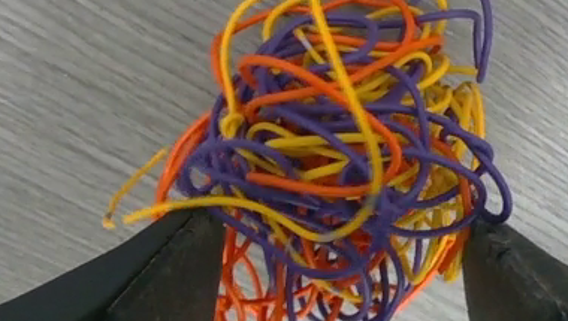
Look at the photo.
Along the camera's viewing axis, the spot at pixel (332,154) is 0.13 meters out.
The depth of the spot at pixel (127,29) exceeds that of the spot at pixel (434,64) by 0.03 meters.
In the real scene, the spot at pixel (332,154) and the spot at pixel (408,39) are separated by 0.03 meters, point to point.
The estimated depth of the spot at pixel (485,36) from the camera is 0.17 meters.
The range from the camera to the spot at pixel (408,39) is 0.13 meters.
